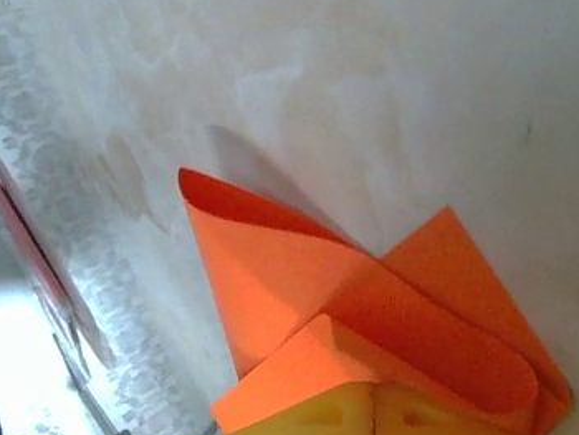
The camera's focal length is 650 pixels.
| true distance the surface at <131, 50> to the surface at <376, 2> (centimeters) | 8 |
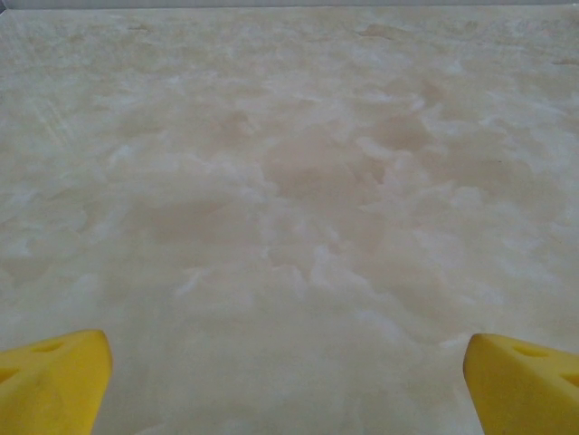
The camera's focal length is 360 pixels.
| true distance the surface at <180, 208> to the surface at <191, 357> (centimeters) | 8 |
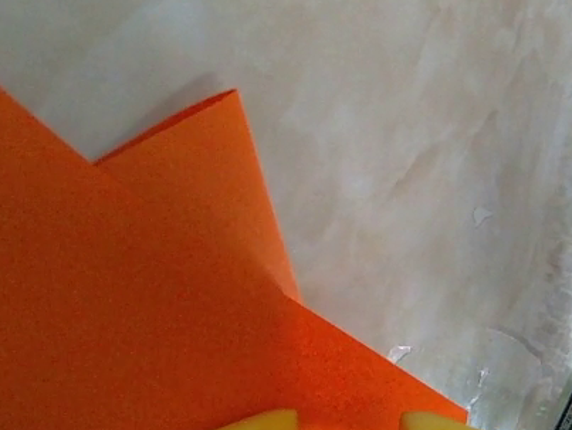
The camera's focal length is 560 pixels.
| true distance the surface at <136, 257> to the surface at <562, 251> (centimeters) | 25 |
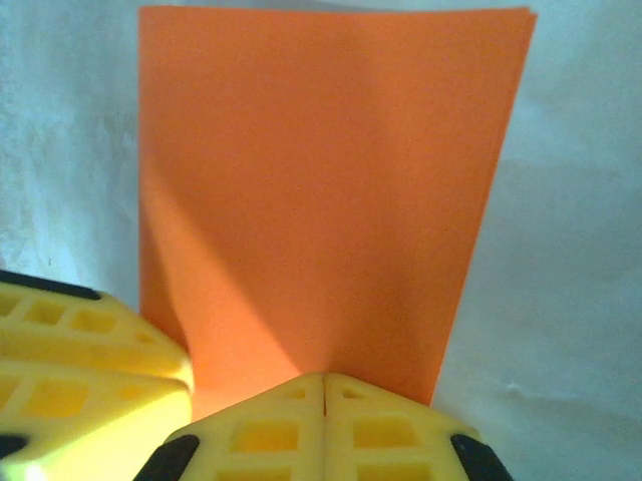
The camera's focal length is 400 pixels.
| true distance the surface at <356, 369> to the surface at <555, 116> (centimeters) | 6 |
